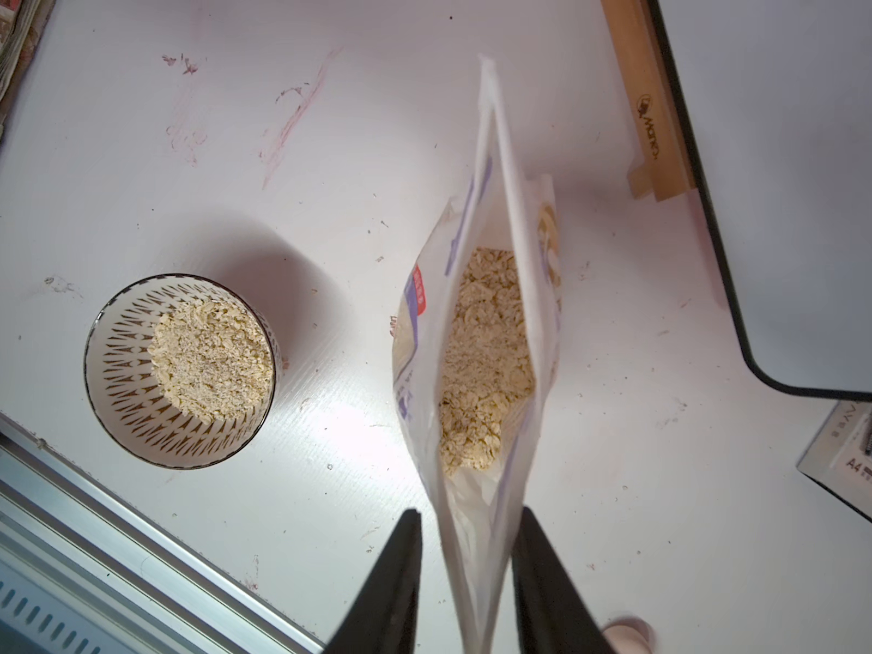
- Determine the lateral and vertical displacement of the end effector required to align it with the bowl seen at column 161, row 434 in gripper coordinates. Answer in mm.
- It's 202 millimetres to the left and 84 millimetres down.
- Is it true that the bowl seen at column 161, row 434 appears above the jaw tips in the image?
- Yes.
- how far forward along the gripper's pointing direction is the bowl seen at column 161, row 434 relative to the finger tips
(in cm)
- About 12.3 centimetres along the axis.
